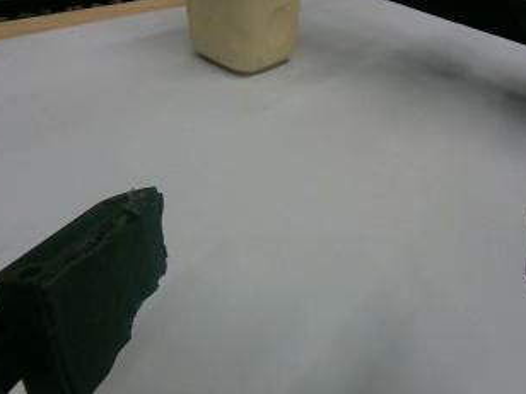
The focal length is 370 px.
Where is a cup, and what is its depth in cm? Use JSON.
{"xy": [243, 23], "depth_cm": 30.3}
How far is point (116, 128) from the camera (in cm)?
25.7
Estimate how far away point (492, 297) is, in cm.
19.5
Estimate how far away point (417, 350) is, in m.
0.167
